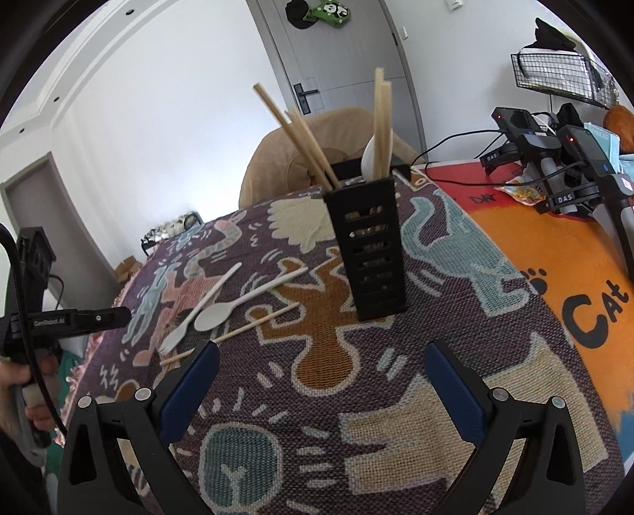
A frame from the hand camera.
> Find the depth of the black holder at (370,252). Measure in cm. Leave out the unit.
17.2
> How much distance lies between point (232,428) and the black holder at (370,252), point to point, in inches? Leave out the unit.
7.1
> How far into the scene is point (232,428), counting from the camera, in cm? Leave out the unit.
16.3
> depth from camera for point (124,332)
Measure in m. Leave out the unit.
0.322
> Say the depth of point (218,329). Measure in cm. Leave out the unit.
26.4
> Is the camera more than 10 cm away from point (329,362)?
yep
